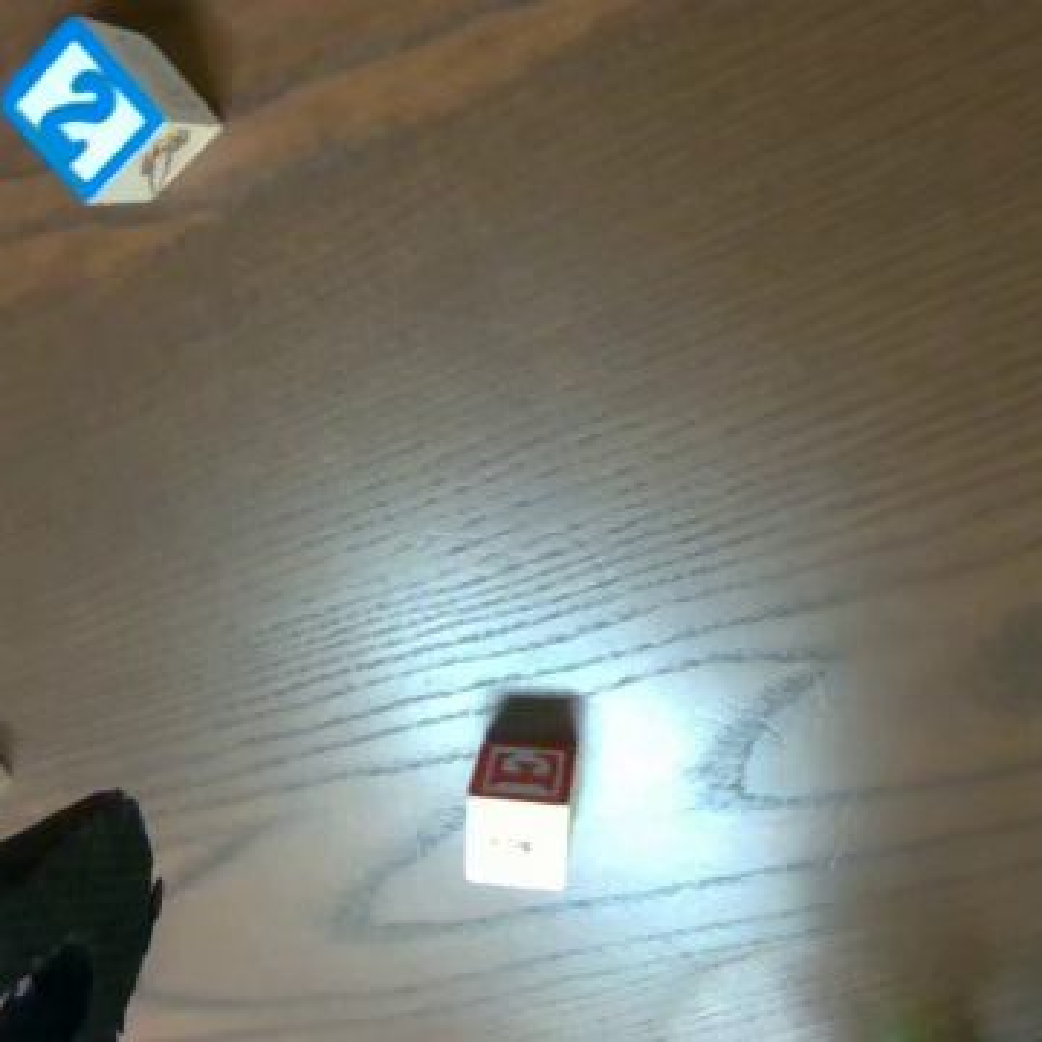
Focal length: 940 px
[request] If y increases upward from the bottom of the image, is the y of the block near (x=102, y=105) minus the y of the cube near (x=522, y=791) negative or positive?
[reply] positive
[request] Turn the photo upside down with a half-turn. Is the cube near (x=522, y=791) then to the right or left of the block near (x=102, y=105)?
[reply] left
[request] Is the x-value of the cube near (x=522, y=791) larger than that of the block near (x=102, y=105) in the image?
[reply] yes
